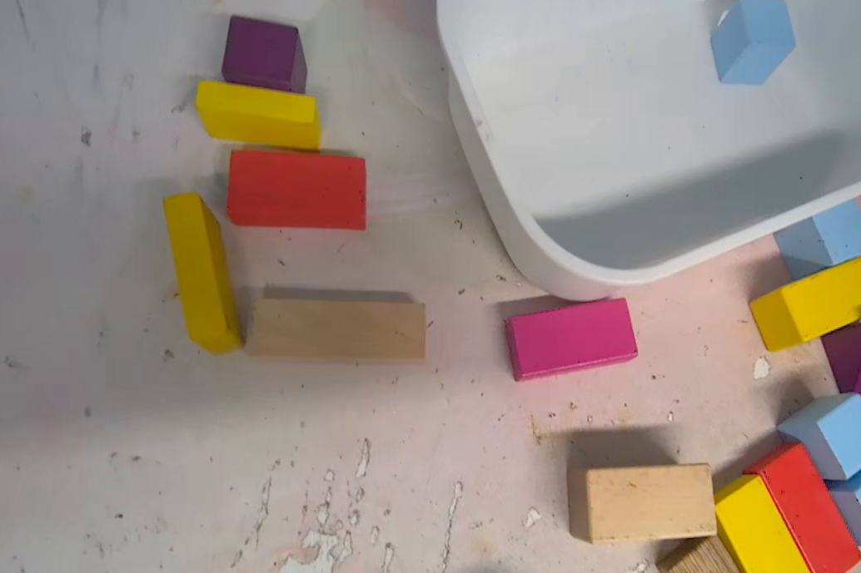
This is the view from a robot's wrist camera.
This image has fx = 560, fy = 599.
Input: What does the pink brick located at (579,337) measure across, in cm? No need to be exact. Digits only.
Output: 3
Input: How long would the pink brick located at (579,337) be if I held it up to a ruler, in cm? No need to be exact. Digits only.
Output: 6
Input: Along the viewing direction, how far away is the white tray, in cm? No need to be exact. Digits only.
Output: 31
